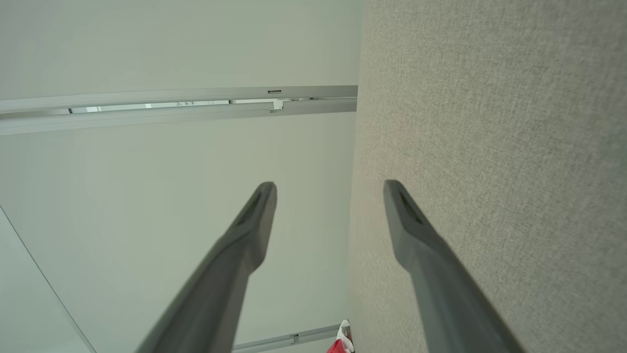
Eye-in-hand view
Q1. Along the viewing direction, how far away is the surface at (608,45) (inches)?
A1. 3.7 in

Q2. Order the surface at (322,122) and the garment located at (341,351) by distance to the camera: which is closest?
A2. the garment located at (341,351)

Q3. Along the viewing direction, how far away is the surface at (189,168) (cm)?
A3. 71.9 cm

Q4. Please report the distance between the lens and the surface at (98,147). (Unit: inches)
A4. 25.7 in

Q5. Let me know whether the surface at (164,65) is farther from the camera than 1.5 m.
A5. no

